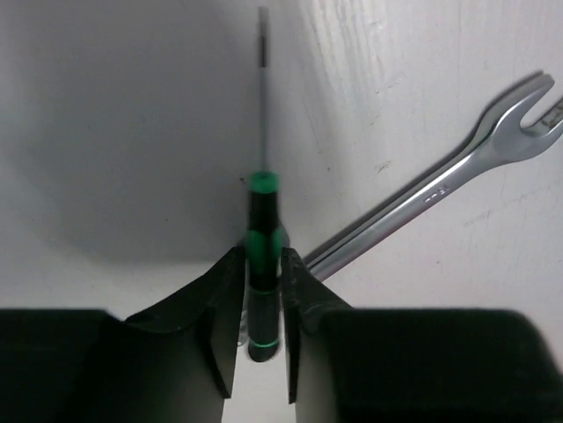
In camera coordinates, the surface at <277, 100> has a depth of 10.4 centimetres.
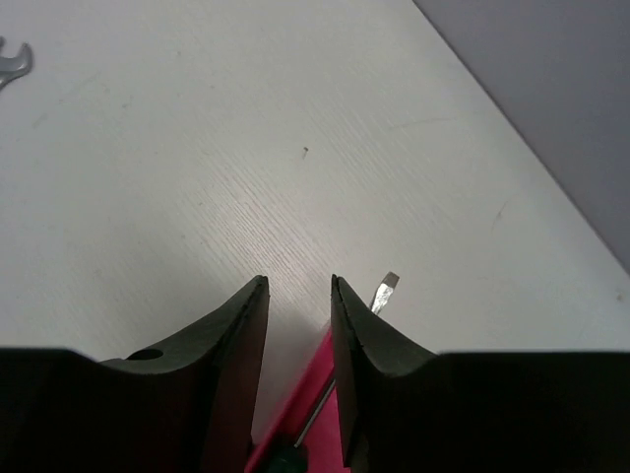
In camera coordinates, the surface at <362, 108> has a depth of 32.2 centimetres.
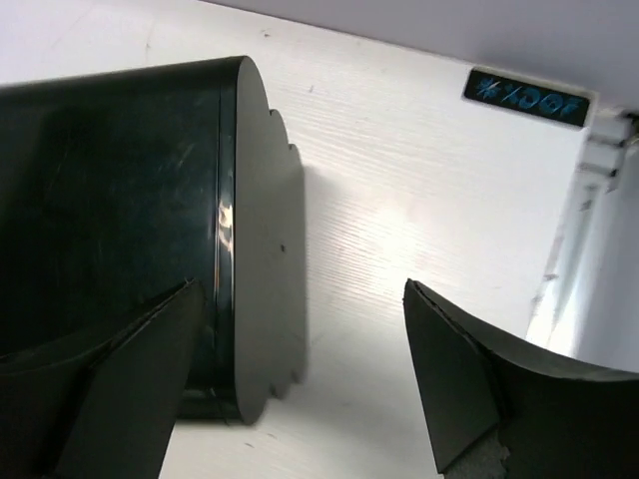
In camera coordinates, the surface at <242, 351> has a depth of 17.8 centimetres.
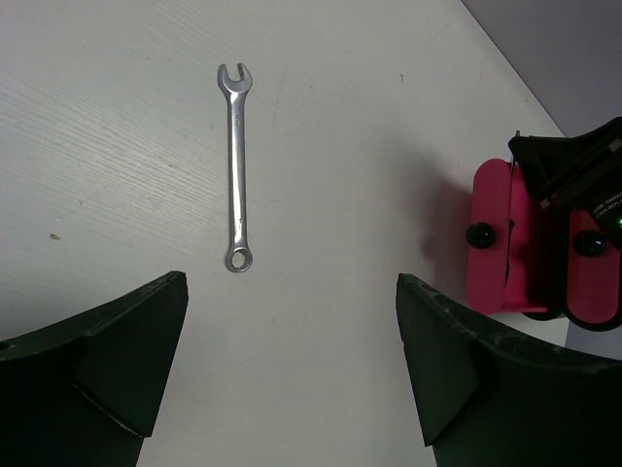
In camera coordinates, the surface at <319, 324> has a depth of 40.5 centimetres.
